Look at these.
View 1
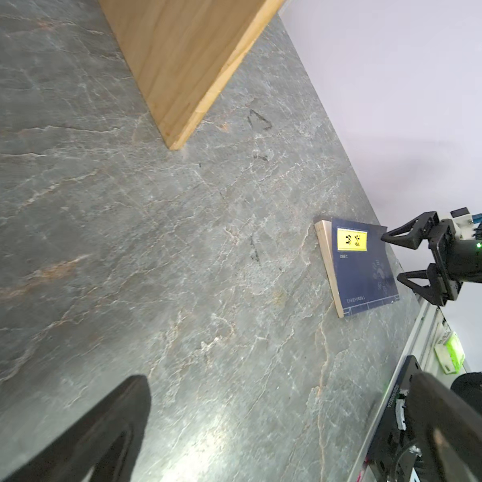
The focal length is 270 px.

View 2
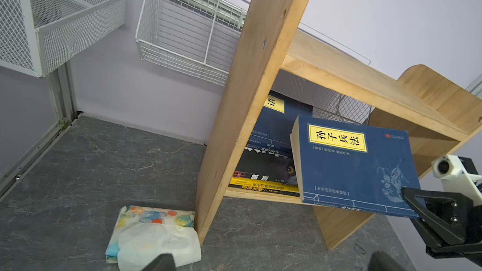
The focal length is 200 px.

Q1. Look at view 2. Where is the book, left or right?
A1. Right.

